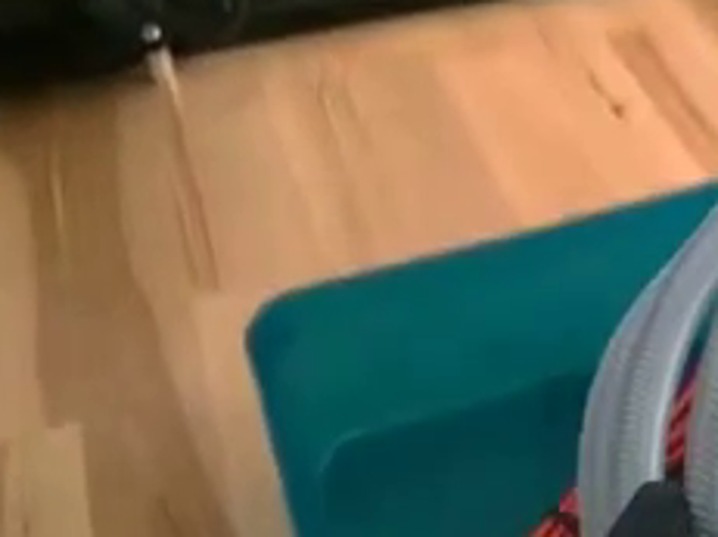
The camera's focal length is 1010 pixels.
Operator: Camera-to-spot at pixel [352, 321] range in m? Round it. Answer in JSON.
Robot: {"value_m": 0.32}
Operator: Camera-to-spot at pixel [153, 305] range in m? Round it. Answer in JSON.
Robot: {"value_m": 0.42}
Operator: Camera-to-spot at pixel [474, 181] range in m? Round it. Answer in JSON.
Robot: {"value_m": 0.45}
Operator: Camera-to-spot at pixel [393, 271] range in m? Round it. Answer in JSON.
Robot: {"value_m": 0.32}
Operator: Camera-to-spot at pixel [275, 380] range in m? Round it. Answer in JSON.
Robot: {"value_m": 0.32}
